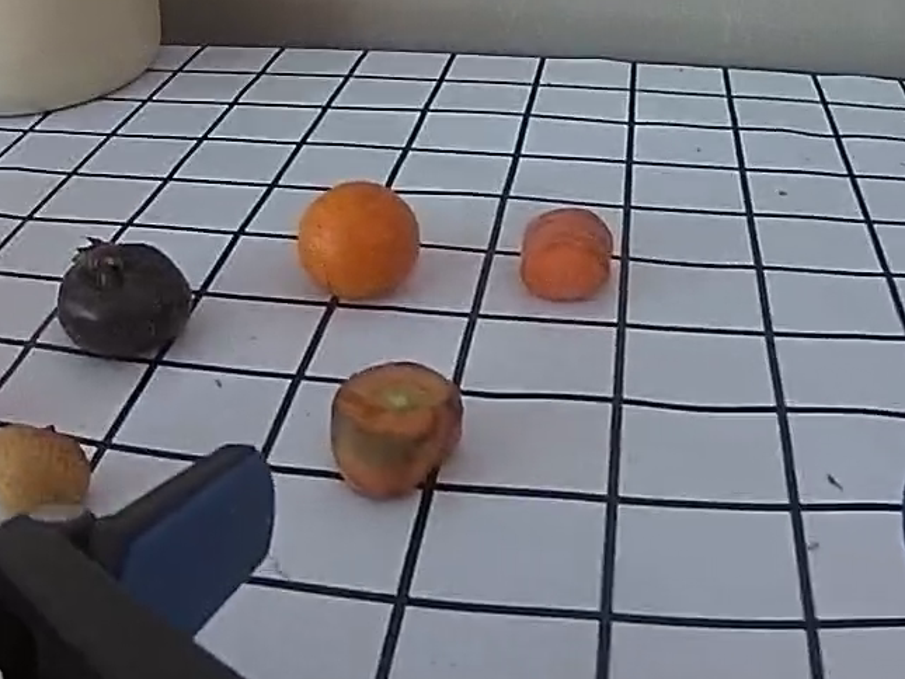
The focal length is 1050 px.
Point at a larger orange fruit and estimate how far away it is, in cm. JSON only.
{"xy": [357, 229], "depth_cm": 32.7}
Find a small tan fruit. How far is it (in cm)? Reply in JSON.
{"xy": [30, 470], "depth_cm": 22.7}
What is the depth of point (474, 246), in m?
0.375
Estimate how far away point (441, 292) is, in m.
0.348
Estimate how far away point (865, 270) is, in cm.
37.3
